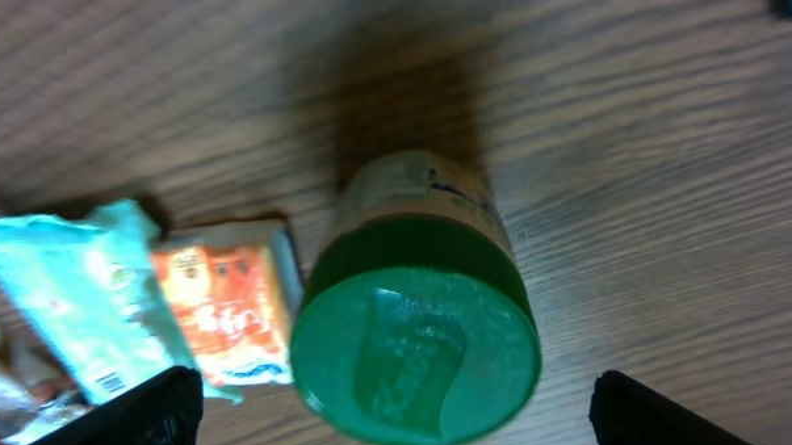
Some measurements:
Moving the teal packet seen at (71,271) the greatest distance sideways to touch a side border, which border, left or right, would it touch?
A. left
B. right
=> B
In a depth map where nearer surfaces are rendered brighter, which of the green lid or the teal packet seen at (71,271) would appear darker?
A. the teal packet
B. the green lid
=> A
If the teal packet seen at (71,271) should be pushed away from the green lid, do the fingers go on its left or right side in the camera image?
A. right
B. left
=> A
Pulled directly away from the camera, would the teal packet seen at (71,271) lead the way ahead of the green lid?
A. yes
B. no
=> A
